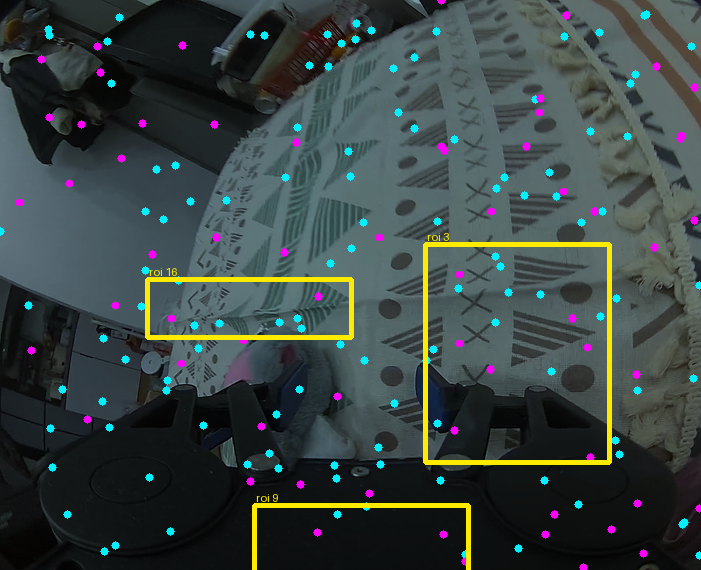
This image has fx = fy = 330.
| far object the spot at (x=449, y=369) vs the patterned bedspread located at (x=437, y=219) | patterned bedspread located at (x=437, y=219) |
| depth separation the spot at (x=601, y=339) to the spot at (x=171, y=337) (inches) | 42.4 |
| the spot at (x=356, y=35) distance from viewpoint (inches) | 17.8 |
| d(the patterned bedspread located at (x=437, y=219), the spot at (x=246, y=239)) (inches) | 12.8 |
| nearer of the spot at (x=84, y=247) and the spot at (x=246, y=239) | spot at (x=246, y=239) |
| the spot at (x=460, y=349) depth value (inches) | 7.2 |
